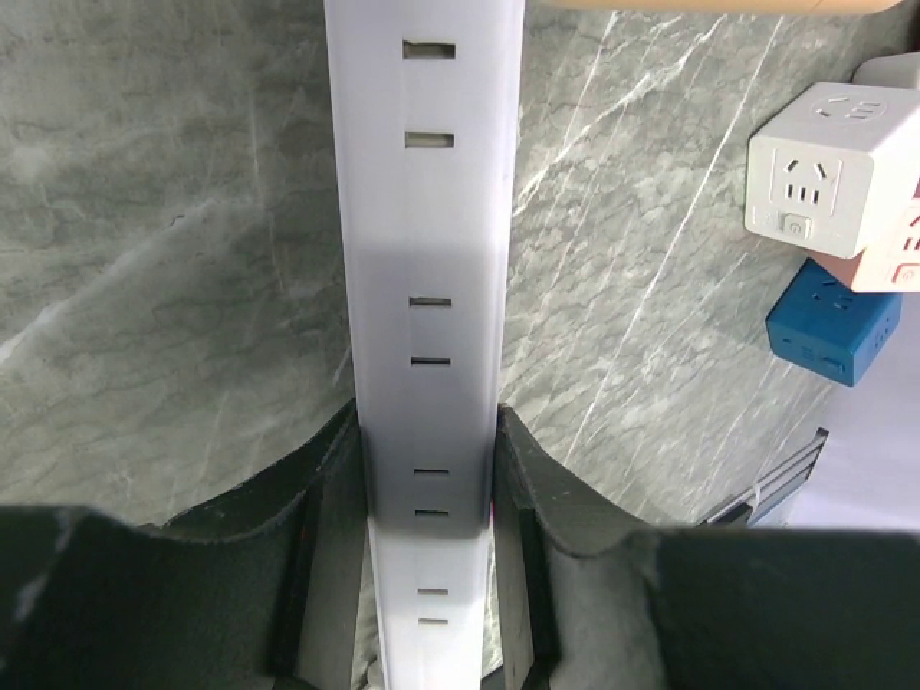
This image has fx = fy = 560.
Input: Suppose the white cube socket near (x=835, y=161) was accidentally set down in the white power strip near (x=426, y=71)'s spot. To return it, should it go right or left in this view?
Output: Right.
Input: Assuming grippers parked at each side edge of the image and the closer one picks things up, will the left gripper pick up the white cube socket?
Output: No.
